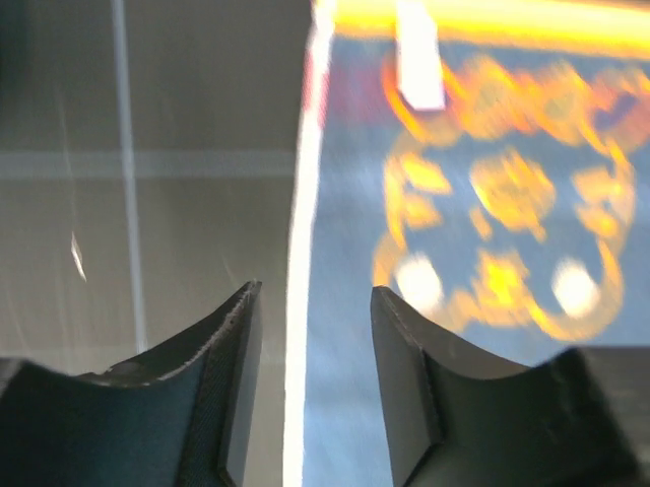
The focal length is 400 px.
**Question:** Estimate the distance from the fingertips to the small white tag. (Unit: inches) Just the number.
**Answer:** 5.8

